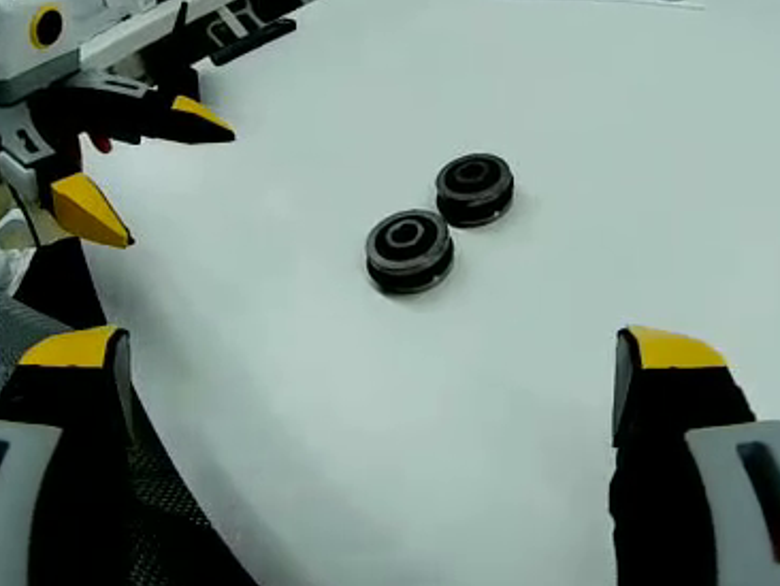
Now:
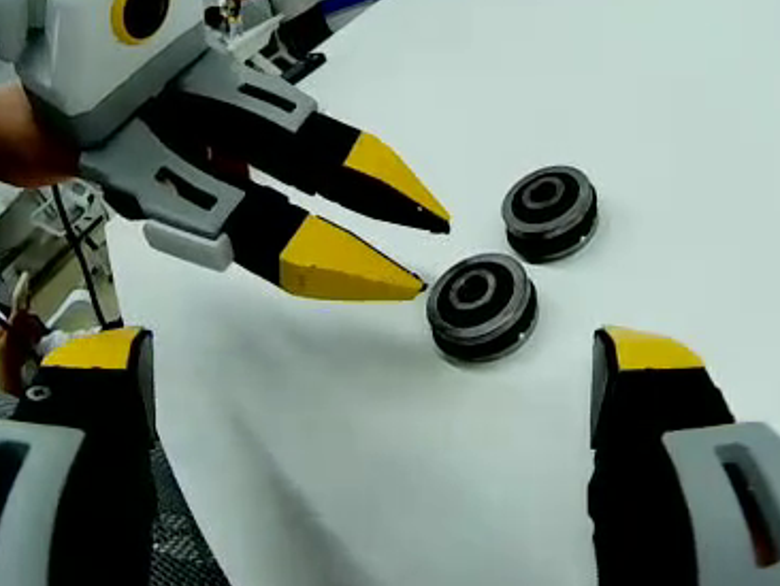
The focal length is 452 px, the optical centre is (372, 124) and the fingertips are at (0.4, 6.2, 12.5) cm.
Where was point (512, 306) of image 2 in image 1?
[433, 251]
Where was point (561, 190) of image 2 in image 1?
[485, 172]
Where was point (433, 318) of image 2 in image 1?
[369, 250]
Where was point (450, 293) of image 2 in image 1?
[387, 233]
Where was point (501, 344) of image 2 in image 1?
[420, 279]
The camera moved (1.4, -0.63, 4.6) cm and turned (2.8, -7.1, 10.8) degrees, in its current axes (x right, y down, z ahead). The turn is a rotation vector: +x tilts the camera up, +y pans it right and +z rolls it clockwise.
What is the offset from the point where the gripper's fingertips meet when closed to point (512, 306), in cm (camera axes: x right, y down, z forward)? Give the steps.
Same point in image 1: (433, 251)
Lens distortion: too large to triangulate
Depth ≈ 14.7 cm
Right of the camera ≈ 5.0 cm
Down from the camera ≈ 6.5 cm
Offset = (right, down, depth) - fingertips = (5.0, 6.5, 14.7) - (0.4, 6.2, 12.5) = (4.6, 0.3, 2.2) cm
Between the fingers? no
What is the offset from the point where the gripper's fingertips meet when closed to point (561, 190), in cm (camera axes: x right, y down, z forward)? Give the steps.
Same point in image 1: (485, 172)
Lens distortion: too large to triangulate
Depth ≈ 18.0 cm
Right of the camera ≈ 8.1 cm
Down from the camera ≈ 2.8 cm
Offset = (right, down, depth) - fingertips = (8.1, 2.8, 18.0) - (0.4, 6.2, 12.5) = (7.7, -3.4, 5.5) cm
Between the fingers? no
